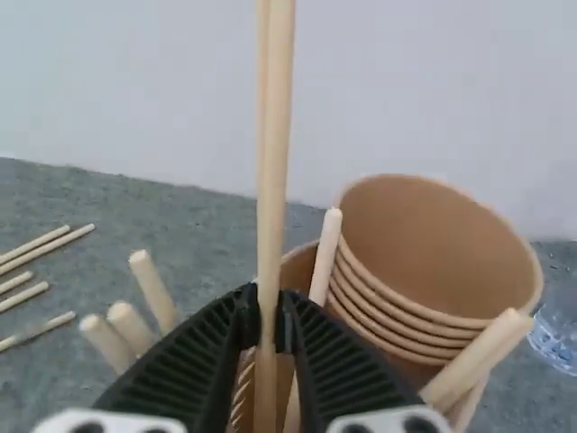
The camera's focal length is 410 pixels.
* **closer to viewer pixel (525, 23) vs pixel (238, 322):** Pixel (238, 322)
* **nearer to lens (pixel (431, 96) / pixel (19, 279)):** Pixel (19, 279)
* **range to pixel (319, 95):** 38.9 centimetres
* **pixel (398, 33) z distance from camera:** 35.2 centimetres
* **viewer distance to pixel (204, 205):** 40.5 centimetres
